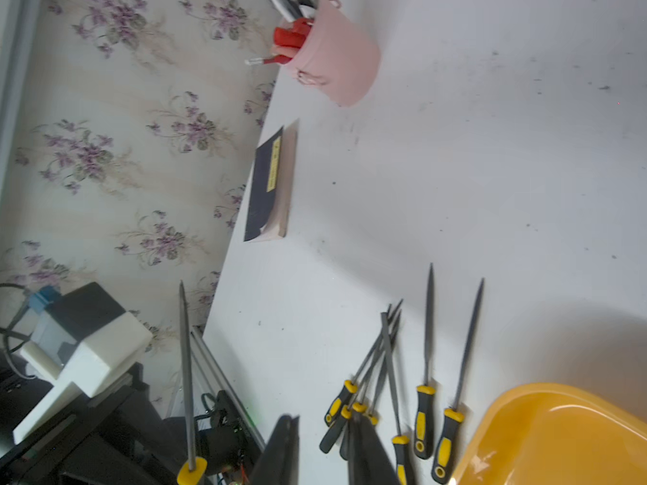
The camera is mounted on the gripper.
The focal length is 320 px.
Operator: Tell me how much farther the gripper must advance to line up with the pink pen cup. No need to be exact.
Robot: 41cm
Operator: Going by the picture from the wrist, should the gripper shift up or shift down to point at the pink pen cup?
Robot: up
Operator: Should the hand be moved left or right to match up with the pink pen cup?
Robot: right
